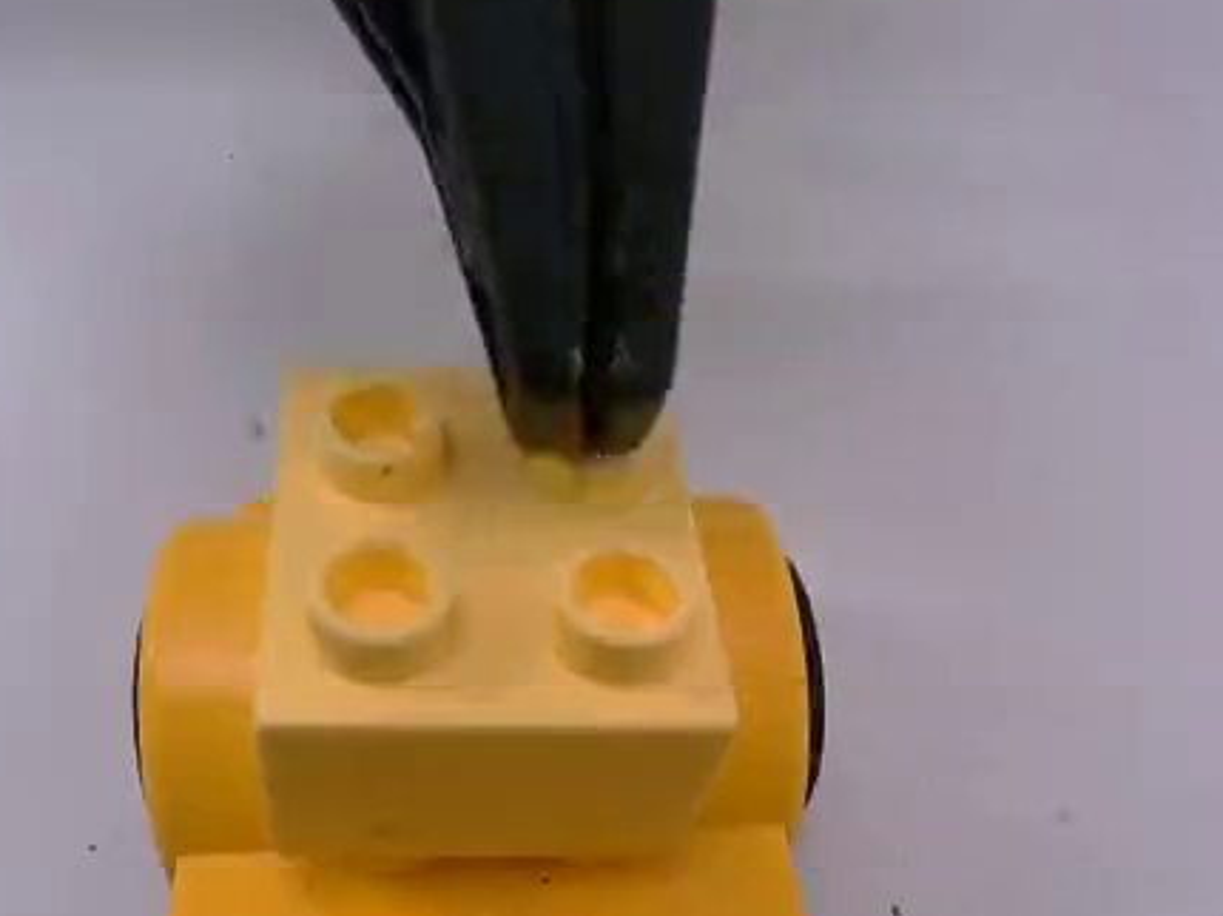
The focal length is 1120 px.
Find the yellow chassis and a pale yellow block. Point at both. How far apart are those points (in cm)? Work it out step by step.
Yellow chassis: at (493, 903), depth ≈ 8.9 cm
Pale yellow block: at (493, 783), depth ≈ 7.9 cm
Difference across the image ≈ 1.1 cm
Depth difference = 8.9 - 7.9 = 1.0 cm
Distance = √(difference across the image² + depth difference²) = √(1.1² + 1.0²) = 1.5 cm
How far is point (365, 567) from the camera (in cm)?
7.7
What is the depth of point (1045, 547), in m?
0.14
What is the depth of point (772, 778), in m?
0.10
